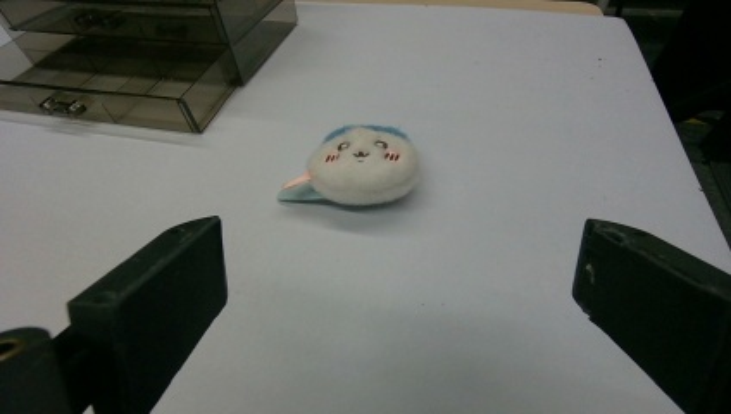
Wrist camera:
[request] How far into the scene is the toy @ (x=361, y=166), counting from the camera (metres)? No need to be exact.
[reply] 0.20 m
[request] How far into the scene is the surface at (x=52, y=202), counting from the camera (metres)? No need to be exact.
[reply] 0.24 m
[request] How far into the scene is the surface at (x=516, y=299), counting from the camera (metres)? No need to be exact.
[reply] 0.18 m
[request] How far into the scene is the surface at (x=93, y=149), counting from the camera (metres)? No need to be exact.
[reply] 0.28 m
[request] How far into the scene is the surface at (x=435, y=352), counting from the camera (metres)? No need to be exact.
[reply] 0.16 m
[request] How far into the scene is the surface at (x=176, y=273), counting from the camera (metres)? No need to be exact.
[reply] 0.07 m
